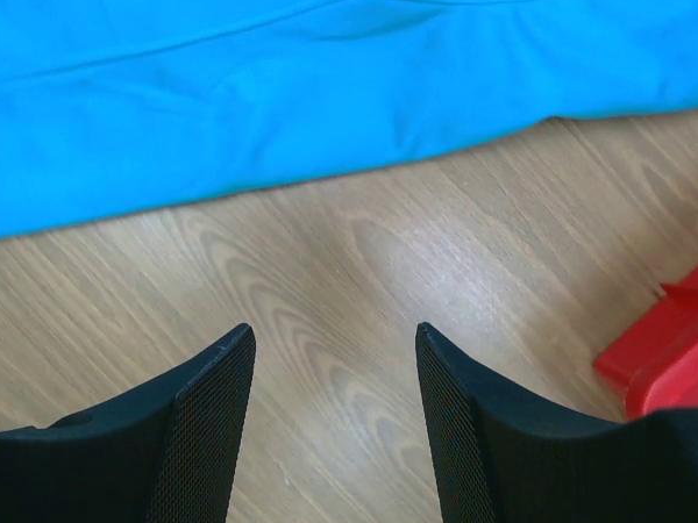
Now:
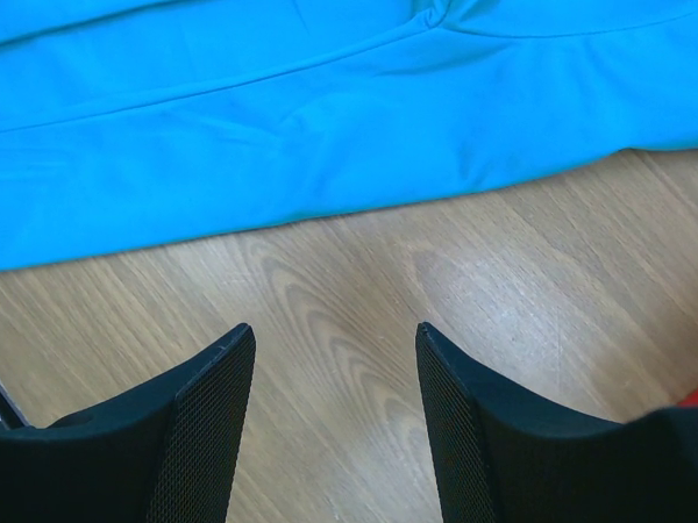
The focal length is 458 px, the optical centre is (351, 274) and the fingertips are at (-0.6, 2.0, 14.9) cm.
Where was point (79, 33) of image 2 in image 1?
out of view
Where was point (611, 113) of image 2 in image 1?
[538, 82]
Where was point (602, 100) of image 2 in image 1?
[530, 69]
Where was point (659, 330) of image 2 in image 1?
[582, 290]
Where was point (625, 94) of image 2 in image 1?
[551, 64]
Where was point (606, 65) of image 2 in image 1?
[534, 34]
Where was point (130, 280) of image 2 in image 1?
[60, 259]
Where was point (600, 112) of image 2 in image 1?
[529, 81]
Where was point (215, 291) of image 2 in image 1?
[153, 268]
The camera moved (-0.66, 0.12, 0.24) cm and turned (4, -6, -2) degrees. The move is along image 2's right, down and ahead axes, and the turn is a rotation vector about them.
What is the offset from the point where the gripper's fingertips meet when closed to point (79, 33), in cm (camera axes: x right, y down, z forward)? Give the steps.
In image 1: out of view, so can't triangulate
Estimated depth ≈ 28.0 cm
Right of the camera ≈ -16.8 cm
Down from the camera ≈ -15.0 cm
Offset = (right, down, depth) - fingertips = (-16.8, -15.0, 28.0) - (-0.6, 2.0, 14.9) = (-16.2, -17.0, 13.1) cm
Is that point where the fingertips would close? no
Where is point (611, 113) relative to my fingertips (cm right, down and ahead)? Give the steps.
In image 1: (538, 82)
Lens distortion: small, but the parallax is too slight for a reliable depth
Estimated depth ≈ 23.0 cm
Right of the camera ≈ 13.2 cm
Down from the camera ≈ -8.2 cm
Offset = (right, down, depth) - fingertips = (13.2, -8.2, 23.0) - (-0.6, 2.0, 14.9) = (13.8, -10.2, 8.1) cm
Is that point where the fingertips would close? no
